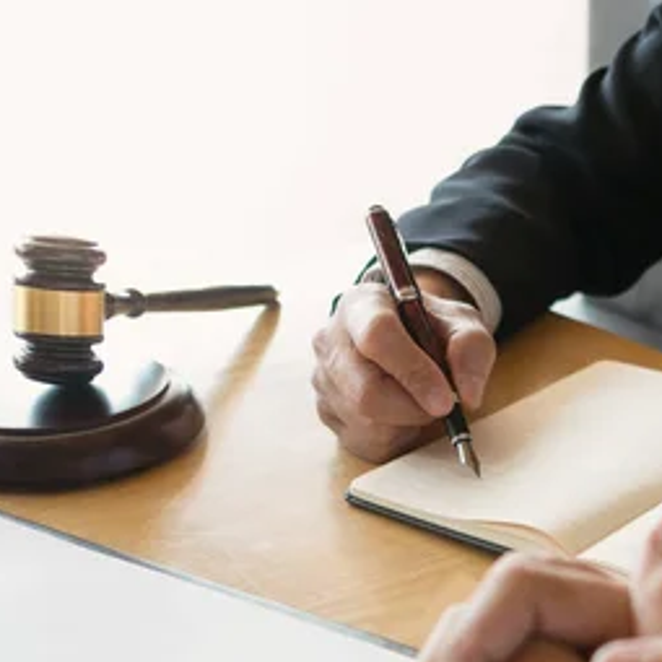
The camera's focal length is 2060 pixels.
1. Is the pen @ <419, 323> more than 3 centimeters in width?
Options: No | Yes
No
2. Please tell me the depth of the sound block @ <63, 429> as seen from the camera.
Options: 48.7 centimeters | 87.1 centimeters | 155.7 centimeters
87.1 centimeters
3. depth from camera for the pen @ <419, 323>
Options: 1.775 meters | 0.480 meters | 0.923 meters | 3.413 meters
0.923 meters
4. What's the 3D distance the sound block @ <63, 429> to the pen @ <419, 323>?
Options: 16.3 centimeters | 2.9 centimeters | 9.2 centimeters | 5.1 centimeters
16.3 centimeters
